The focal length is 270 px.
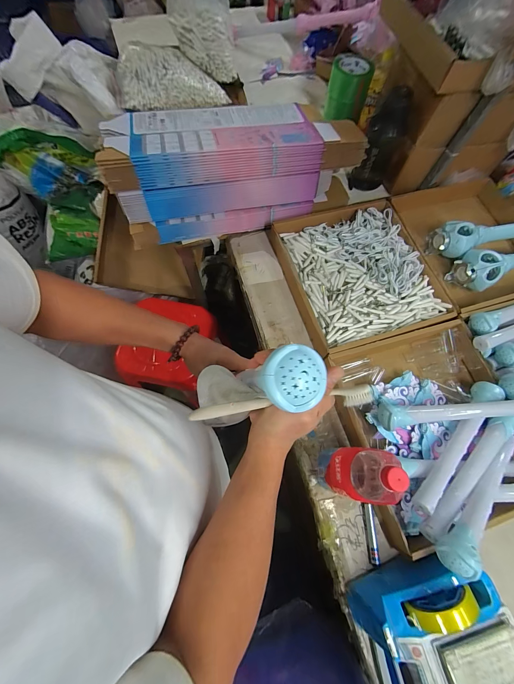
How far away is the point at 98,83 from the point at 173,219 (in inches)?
20.34

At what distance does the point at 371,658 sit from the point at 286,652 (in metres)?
0.163

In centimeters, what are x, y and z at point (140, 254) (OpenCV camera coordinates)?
(-47.3, -35.4, 109.7)

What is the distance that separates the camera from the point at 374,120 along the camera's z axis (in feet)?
2.274

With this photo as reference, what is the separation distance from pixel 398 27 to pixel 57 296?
3.180ft

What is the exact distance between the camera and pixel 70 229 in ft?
3.366

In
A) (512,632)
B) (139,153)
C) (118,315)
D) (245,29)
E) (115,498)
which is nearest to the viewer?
(115,498)

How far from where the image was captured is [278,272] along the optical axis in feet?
2.343

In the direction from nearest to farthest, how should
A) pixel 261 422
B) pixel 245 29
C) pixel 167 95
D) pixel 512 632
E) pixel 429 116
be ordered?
pixel 261 422 → pixel 512 632 → pixel 429 116 → pixel 167 95 → pixel 245 29

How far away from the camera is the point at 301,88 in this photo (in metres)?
1.036

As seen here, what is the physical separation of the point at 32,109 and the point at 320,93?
1.165 metres

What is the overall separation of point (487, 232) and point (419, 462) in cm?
62.3

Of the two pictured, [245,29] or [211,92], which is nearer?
[211,92]

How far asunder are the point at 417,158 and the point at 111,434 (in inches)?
37.11

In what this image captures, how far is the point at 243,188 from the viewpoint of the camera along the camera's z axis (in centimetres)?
64.8

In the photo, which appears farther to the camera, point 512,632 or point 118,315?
point 512,632

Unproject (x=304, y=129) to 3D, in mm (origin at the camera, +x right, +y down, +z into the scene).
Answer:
(112, -494, 628)

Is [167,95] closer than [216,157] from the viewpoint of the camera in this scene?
No

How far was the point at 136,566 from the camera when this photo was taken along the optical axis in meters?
0.199

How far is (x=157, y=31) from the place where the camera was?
3.679 feet

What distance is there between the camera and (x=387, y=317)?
2.133 feet

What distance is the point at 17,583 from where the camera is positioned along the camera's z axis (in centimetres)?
13.1

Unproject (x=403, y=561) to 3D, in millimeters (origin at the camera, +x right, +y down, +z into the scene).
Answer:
(258, 386, 468)
